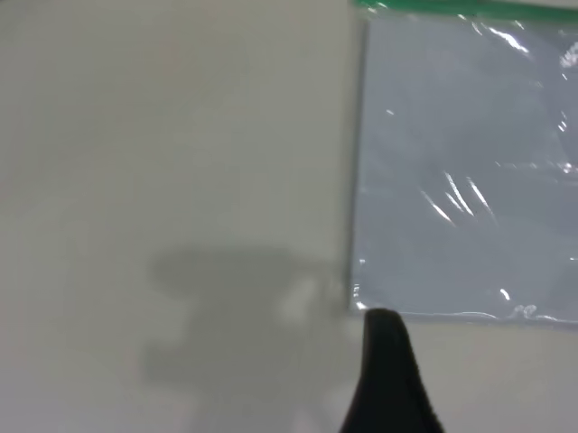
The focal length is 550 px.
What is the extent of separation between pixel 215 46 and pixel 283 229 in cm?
14.1

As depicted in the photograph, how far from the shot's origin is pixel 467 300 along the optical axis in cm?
38.9

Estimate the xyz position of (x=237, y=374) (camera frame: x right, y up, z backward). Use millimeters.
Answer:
(-39, -103, -376)

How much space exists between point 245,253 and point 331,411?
0.123m

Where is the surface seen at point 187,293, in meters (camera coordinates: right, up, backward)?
(-0.074, -0.048, -0.380)

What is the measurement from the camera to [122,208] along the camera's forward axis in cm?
38.3

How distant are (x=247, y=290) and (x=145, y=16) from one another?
20.9 cm

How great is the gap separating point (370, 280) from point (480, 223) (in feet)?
0.290

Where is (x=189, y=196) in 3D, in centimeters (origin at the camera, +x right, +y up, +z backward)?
(-7.4, 1.9, -38.7)

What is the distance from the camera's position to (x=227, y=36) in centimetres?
40.1

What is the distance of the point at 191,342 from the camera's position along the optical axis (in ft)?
1.234

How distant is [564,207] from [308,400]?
226mm

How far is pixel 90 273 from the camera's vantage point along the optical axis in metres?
0.377

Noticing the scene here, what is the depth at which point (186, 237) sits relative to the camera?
38.4cm

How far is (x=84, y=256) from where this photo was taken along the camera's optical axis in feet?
1.240

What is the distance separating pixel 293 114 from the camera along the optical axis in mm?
398

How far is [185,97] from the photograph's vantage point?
0.395m

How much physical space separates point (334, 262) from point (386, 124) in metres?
0.106
